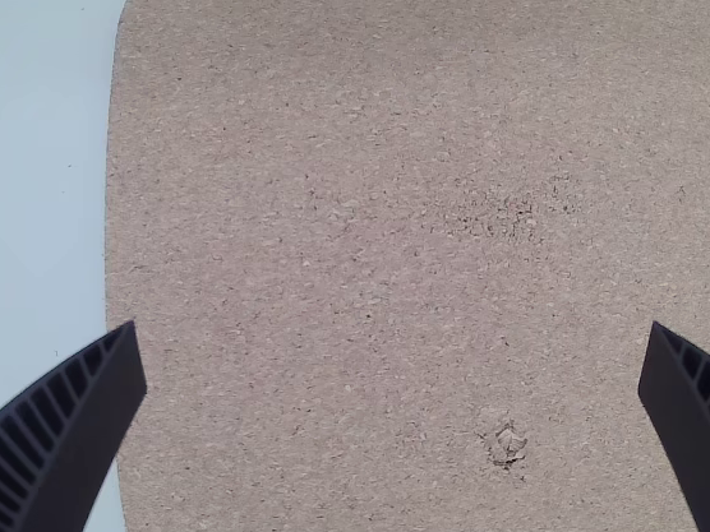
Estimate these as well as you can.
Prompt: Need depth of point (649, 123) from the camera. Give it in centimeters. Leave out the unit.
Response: 22.0

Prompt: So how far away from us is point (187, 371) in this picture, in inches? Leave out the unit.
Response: 8.1

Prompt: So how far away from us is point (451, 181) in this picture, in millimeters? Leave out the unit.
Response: 215

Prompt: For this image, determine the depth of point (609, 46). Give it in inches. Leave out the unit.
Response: 8.9

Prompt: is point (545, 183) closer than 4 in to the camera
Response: No

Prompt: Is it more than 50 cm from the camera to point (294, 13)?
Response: No

